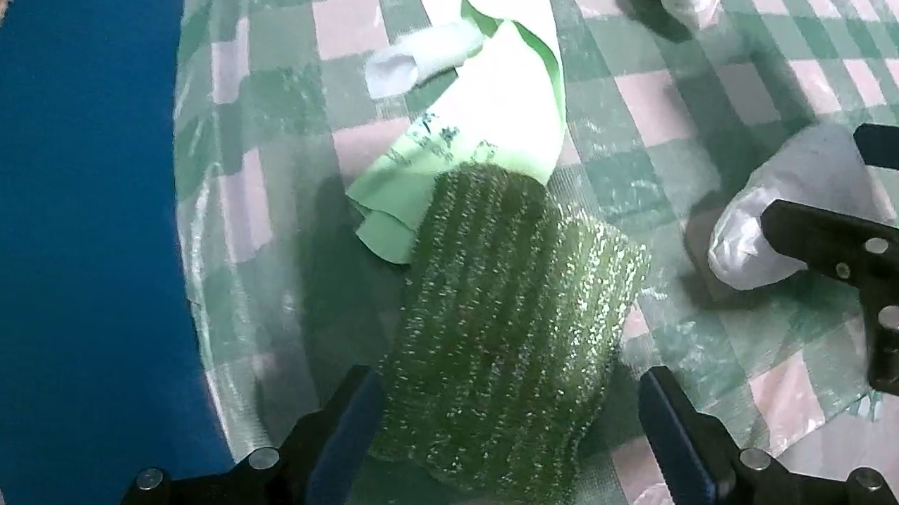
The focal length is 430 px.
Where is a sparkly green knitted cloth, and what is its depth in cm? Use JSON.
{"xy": [503, 332], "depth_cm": 13.3}
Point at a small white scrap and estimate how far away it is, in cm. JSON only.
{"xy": [419, 58], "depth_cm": 14.8}
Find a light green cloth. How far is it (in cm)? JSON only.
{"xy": [503, 113], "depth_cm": 14.7}
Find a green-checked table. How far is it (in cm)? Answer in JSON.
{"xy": [659, 107], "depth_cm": 17.5}
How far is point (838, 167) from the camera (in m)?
0.13
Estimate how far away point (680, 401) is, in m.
0.09
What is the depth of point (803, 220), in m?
0.11
